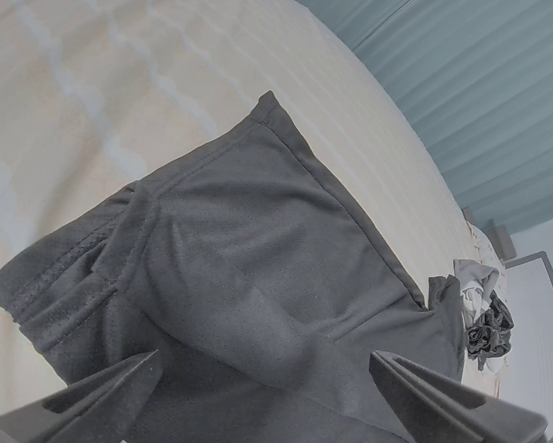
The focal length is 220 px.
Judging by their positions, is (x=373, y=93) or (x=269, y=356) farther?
(x=373, y=93)

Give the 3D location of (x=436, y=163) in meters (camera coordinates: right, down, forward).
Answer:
(1.106, -0.420, 1.367)

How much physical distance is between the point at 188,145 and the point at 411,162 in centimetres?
68.3

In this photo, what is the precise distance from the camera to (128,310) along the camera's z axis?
0.084 metres

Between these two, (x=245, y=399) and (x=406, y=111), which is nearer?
(x=245, y=399)

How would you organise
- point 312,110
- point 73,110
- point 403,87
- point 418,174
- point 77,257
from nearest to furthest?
point 77,257 < point 73,110 < point 312,110 < point 418,174 < point 403,87

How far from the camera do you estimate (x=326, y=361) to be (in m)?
0.141

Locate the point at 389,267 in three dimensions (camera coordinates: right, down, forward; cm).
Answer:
(14.4, 5.5, 26.7)

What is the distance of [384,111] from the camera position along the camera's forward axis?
28.13 inches

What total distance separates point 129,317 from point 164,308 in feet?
0.056

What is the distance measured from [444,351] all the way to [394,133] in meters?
0.615

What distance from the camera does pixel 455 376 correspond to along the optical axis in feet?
0.996

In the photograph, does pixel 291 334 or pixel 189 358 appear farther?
pixel 291 334

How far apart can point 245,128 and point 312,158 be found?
0.078m

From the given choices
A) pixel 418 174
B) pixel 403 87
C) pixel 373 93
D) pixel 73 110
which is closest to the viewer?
pixel 73 110

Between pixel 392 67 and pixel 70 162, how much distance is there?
1620 millimetres

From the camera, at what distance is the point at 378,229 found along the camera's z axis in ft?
0.970

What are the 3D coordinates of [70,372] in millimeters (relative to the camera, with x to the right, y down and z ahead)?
(-87, 61, 59)

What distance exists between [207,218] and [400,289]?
9.97 inches

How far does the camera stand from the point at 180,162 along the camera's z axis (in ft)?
0.470

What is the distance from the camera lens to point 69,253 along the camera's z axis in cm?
7.8

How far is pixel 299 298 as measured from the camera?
15.1 cm

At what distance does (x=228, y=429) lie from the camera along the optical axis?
0.087m
